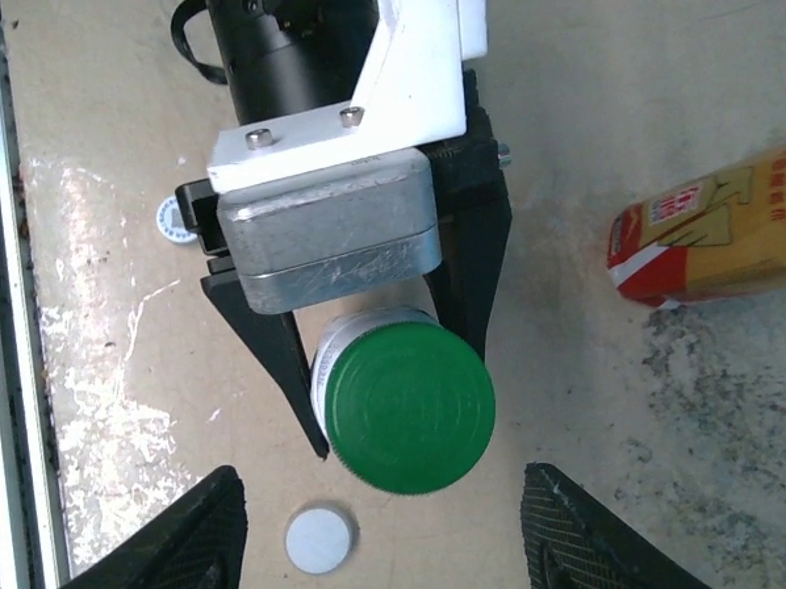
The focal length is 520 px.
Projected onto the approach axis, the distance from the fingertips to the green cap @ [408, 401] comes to 1.8 cm.
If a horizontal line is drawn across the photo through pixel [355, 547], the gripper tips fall above it.
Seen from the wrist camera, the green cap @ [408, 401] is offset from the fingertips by 0.5 cm right.
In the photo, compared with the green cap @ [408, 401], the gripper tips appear lower.
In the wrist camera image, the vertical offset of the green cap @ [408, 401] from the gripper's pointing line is 0.6 cm up.
